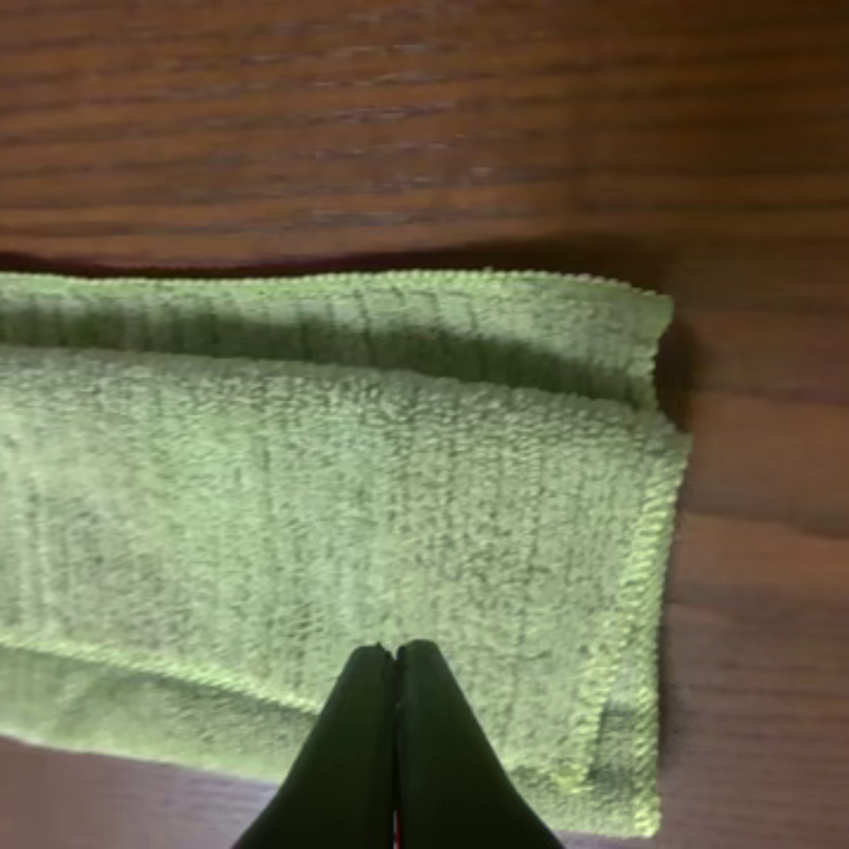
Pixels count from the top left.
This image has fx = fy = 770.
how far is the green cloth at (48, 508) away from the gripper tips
The fingertips are 4.4 inches from the green cloth at (48, 508).
